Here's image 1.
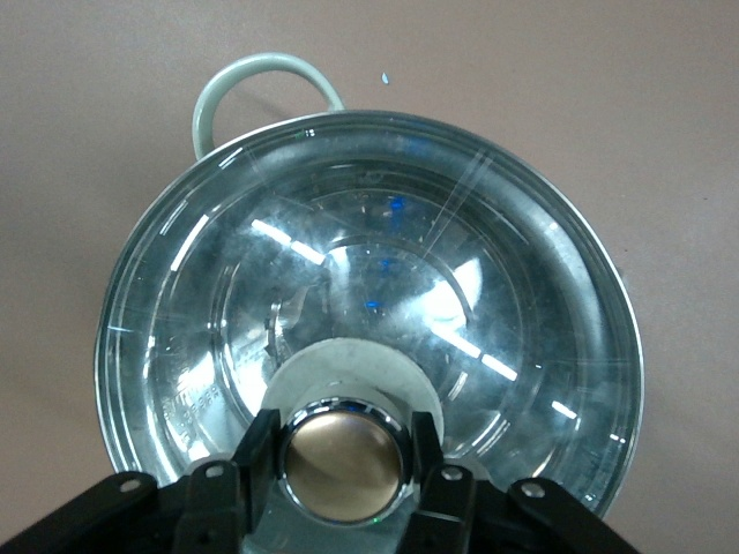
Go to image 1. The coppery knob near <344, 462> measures 3.8cm across.
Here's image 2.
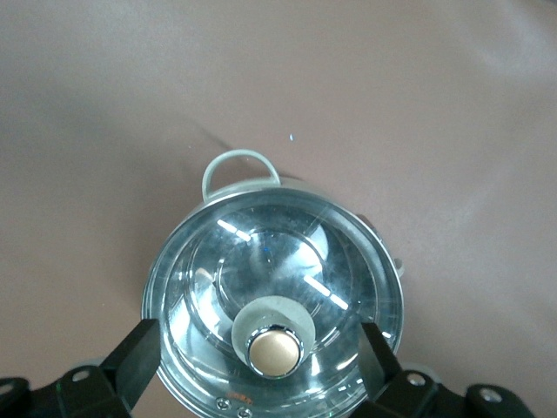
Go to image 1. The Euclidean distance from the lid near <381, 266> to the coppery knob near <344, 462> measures 16.8cm.
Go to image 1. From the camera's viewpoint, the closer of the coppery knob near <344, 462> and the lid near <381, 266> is the coppery knob.
